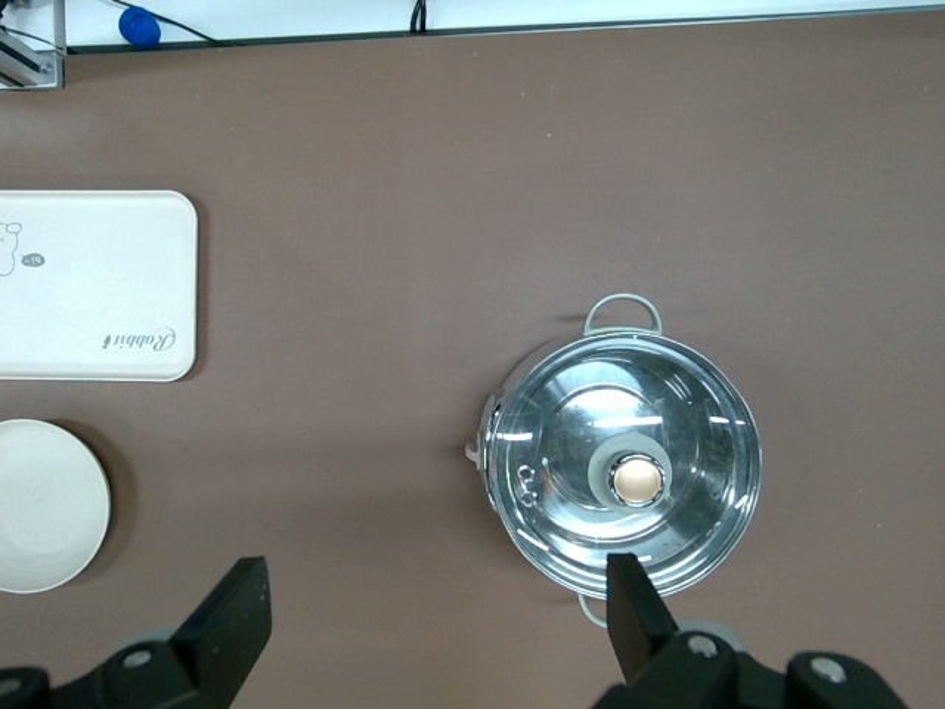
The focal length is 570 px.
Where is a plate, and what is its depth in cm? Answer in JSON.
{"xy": [53, 486], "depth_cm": 66.3}
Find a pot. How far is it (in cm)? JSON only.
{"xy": [617, 443], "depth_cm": 48.1}
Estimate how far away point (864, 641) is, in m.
0.626
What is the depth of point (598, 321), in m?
0.640
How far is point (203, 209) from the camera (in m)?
0.661
